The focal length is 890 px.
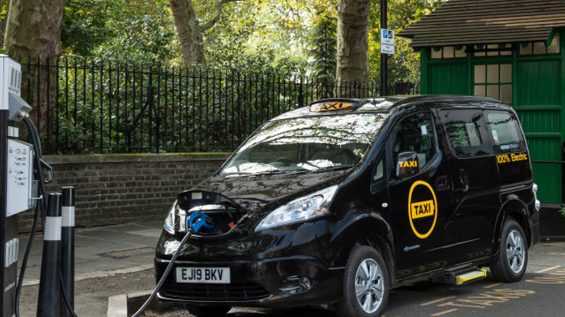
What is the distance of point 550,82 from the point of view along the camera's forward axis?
14559 mm

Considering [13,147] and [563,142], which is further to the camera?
[563,142]

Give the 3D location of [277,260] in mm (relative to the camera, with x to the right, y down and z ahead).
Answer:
(-36, 810, 7067)

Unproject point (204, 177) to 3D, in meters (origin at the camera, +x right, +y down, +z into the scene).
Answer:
(-1.35, 0.33, 15.58)

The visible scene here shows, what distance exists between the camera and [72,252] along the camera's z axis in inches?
277

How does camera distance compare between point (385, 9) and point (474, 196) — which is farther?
point (385, 9)

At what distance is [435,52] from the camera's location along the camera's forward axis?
1584 centimetres

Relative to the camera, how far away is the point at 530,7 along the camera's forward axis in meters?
14.8

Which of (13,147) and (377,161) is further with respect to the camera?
(377,161)

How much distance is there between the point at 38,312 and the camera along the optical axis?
248 inches

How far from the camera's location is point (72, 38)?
101 feet

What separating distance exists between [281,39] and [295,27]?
1770 cm

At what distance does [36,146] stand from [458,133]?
4345 millimetres

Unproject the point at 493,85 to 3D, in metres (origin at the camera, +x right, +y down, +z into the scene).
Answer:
(3.66, -1.27, 15.22)

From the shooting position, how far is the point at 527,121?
14971 mm

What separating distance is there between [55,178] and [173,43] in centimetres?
2629

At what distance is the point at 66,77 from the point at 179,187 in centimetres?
287

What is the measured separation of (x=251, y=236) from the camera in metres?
7.16

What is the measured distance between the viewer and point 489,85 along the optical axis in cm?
1526

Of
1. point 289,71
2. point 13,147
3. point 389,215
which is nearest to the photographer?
point 13,147

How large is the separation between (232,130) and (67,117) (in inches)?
134

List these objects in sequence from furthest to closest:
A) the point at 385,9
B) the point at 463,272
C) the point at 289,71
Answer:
the point at 289,71
the point at 385,9
the point at 463,272

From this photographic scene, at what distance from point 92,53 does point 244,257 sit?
1306cm
